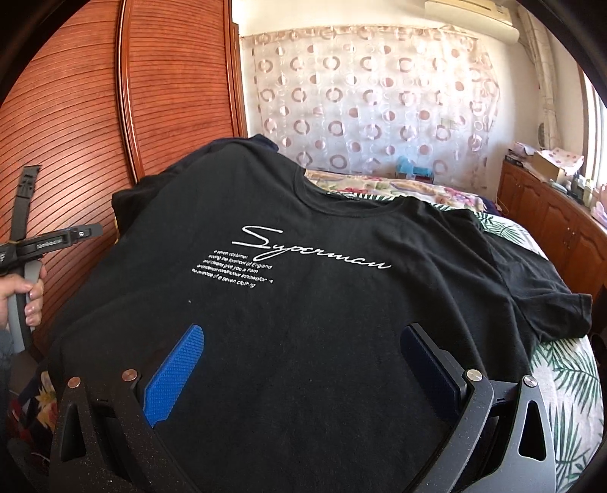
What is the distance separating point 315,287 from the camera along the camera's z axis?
0.221 meters

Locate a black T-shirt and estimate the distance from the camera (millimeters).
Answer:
(323, 303), 204 millimeters

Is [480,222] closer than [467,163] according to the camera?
Yes

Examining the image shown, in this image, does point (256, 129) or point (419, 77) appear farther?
point (256, 129)

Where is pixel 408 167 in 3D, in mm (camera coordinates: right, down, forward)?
(896, -782, 1706)

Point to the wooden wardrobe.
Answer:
(95, 114)

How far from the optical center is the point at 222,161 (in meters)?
0.383

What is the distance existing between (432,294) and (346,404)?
0.414ft

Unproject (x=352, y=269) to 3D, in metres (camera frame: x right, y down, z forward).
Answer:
(0.054, 0.008, 0.238)

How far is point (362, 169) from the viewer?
1.952 m

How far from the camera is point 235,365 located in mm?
156

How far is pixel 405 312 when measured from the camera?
0.610 feet

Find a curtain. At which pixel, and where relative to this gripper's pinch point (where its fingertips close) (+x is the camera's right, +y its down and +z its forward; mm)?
[360, 95], offset (505, -1418, 1446)

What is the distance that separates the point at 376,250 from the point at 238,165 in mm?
292

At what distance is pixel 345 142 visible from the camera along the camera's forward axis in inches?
73.52

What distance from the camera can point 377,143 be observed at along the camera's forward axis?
1772mm

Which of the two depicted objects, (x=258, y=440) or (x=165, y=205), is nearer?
(x=258, y=440)

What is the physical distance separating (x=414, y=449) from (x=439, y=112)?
6.998 ft

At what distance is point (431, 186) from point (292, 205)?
1166 millimetres

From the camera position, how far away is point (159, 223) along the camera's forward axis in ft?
1.022
